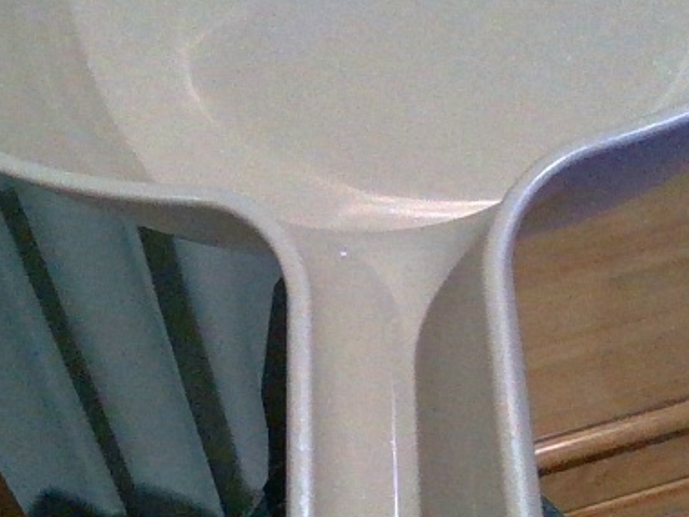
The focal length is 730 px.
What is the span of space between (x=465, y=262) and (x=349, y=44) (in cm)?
10.8

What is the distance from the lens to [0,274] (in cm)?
78.0

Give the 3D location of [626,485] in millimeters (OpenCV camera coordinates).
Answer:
(224, 180, 560)

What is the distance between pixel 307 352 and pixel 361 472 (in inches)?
0.68

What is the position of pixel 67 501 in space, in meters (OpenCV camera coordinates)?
(-0.355, 0.311, 0.892)

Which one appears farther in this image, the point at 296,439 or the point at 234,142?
the point at 234,142

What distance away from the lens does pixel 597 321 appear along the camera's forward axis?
63.2cm

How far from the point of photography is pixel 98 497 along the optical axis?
3.046ft

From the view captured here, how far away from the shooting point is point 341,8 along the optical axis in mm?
188

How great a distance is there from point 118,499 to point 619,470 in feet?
2.222

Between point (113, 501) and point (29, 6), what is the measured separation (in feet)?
2.909

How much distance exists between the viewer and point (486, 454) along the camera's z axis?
0.257ft

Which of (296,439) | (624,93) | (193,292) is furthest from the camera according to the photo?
(193,292)

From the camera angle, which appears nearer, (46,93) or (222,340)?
(46,93)

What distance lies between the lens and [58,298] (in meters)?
0.784

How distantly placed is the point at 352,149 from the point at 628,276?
575 mm

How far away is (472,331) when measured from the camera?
0.283 ft

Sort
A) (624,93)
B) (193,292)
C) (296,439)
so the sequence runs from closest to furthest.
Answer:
(296,439) → (624,93) → (193,292)

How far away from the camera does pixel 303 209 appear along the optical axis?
0.565 ft

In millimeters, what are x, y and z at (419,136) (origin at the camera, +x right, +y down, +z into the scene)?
(18, -28, 175)

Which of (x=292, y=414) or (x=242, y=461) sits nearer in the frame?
(x=292, y=414)

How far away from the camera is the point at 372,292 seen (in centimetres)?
10.7
